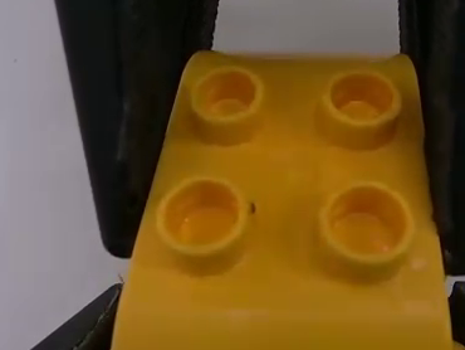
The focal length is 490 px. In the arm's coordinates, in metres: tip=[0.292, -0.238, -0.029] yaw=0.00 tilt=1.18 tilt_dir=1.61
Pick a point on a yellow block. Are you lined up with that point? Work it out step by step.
Yellow block: at (288, 263)
Where the gripper would land if lowered straight down: (282, 314)
Gap right in the picture ~ 0.005 m
Gap up in the picture ~ -0.011 m, after correcting for the viewing angle (in raw pixels, the point is above the landing spot)
Picture right, in the arm's axes = (cos(yaw), sin(yaw)) = (cos(0.00), sin(0.00)) = (1.000, 0.000)
Picture up, in the arm's axes = (-sin(yaw), cos(yaw)) = (0.000, 1.000)
Move = gap right * picture right + gap up * picture up = 0.005 * (1.000, 0.000) + (-0.011) * (0.000, 1.000) = (0.005, -0.011) m
Goal = tip + move = (0.292, -0.238) + (0.005, -0.011) = (0.297, -0.249) m
Distance to move = sqrt(0.005**2 + (-0.011)**2) = 0.012 m
Lined up (within 0.02 m)? 0.012 < 0.02, so yes
